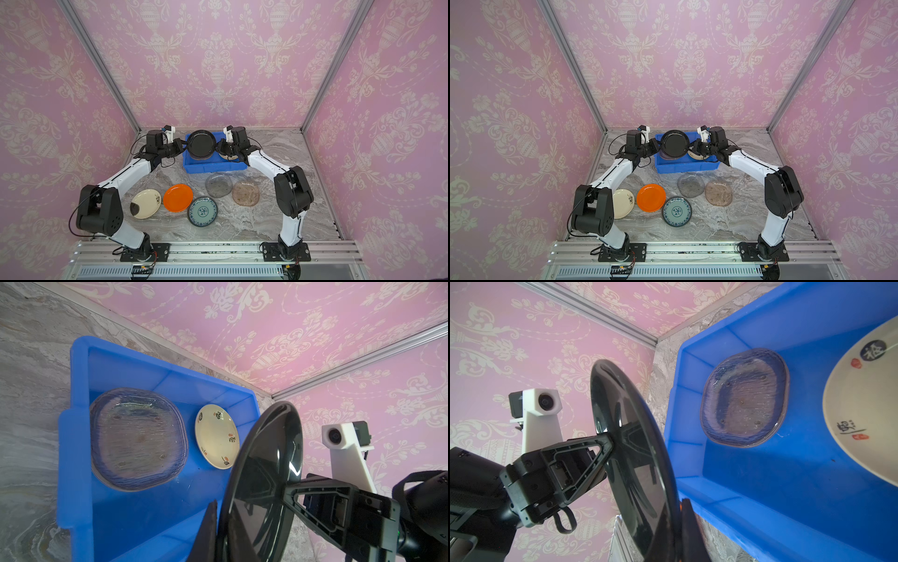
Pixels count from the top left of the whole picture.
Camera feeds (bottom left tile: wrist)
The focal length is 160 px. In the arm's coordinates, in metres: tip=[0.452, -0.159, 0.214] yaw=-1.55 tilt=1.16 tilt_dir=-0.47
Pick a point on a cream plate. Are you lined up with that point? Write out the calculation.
Cream plate: pixel (216, 436)
Spot straight below the gripper: (113, 509)
Error right in the picture ≈ 0.182 m
Error up in the picture ≈ 0.146 m
Picture right, in the arm's axes = (cos(yaw), sin(yaw)) = (cos(-1.55), sin(-1.55)) = (0.021, -1.000)
Picture up, in the arm's axes = (-sin(yaw), cos(yaw)) = (1.000, 0.021)
Move = error right × picture right + error up × picture up = 0.182 × (0.021, -1.000) + 0.146 × (1.000, 0.021) = (0.150, -0.179) m
Goal = tip + move = (0.452, -0.159) + (0.150, -0.179) = (0.602, -0.338) m
Length of the move = √(0.150² + (-0.179)²) = 0.234 m
Lined up (within 0.02 m)? 0.234 ≥ 0.02, so no
